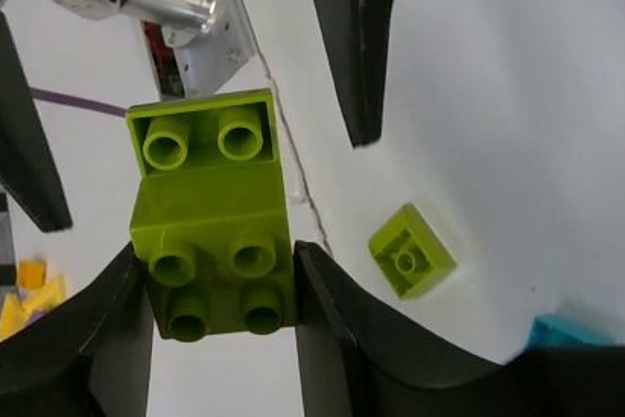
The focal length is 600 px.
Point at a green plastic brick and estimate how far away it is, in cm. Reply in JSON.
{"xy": [409, 251], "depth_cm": 34.1}
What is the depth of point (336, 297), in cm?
10.4
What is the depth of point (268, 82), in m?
0.46
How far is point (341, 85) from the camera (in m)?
0.16
